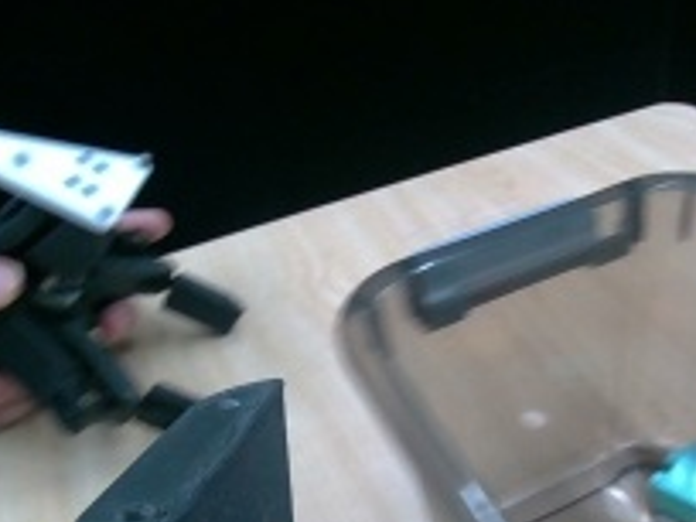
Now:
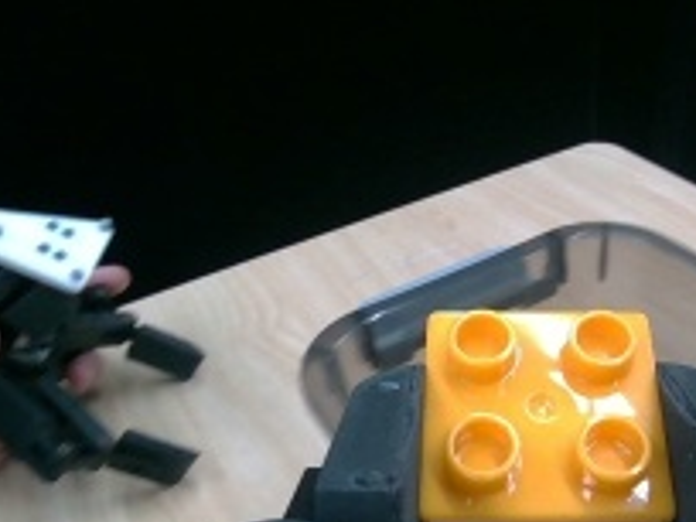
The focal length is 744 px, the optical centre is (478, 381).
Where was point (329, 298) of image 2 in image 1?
[378, 255]
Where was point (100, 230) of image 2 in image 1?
[137, 166]
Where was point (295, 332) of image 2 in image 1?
[339, 289]
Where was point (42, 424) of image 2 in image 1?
[66, 372]
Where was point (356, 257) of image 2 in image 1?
[409, 214]
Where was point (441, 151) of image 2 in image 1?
[503, 115]
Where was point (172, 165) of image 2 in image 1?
[227, 119]
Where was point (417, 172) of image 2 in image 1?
[477, 136]
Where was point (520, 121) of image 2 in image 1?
[586, 86]
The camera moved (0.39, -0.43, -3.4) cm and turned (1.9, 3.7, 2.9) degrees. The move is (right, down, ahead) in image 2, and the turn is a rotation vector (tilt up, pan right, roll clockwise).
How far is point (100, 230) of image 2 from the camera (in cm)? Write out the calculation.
Same point in image 1: (137, 166)
Lens distortion: small
Without the rotation = (137, 166) rotated by (-1.9, -3.7, -2.9) degrees = (70, 205)
Shift in x = 70 − 100 = -30 px
Pixels from centre = 70 − 478 = -408 px
Depth = (focal length × move right − pixels from centre × move ahead) / shift = (744 × 0.39 − (-408) × (-3.4)) / (-30) = (290.16 − 1387.2) / (-30) = -1097.04 / (-30) = 36.6 cm
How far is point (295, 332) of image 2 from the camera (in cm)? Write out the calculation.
Same point in image 1: (339, 289)
Lens distortion: small
Without the rotation = (339, 289) rotated by (-1.9, -3.7, -2.9) degrees = (285, 321)
Shift in y = 321 − 332 = -11 px
Pixels from centre = 321 − 381 = -60 px
Depth = (focal length × move down − pixels from centre × move ahead) / shift = (744 × (-0.43) − (-60) × (-3.4)) / (-11) = (-319.92 − 204) / (-11) = -523.92 / (-11) = 47.6 cm
